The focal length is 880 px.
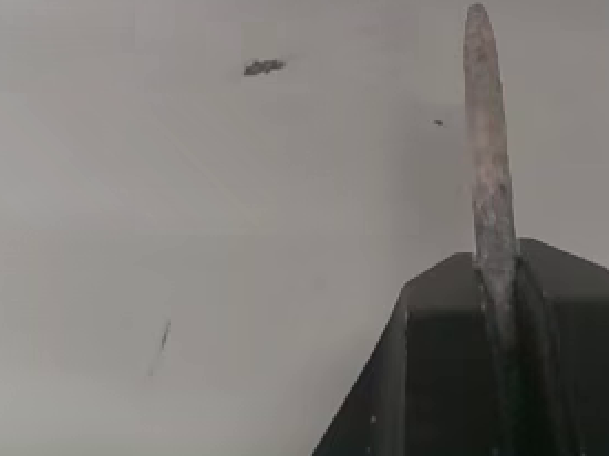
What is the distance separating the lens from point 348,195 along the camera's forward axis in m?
0.128

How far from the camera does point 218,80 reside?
0.141 metres

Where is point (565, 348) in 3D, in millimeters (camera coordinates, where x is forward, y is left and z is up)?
(69, -21, -10)

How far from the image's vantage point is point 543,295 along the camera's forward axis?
75mm

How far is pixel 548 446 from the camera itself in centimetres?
6.6

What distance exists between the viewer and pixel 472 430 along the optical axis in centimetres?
6.4

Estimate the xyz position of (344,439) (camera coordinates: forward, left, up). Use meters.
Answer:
(0.070, -0.003, -0.017)

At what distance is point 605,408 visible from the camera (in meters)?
0.063

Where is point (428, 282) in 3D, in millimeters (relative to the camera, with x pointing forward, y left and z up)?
(82, -12, -5)

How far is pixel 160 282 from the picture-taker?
0.127 metres

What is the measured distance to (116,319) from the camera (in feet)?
0.410

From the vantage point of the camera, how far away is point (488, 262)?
0.087 meters
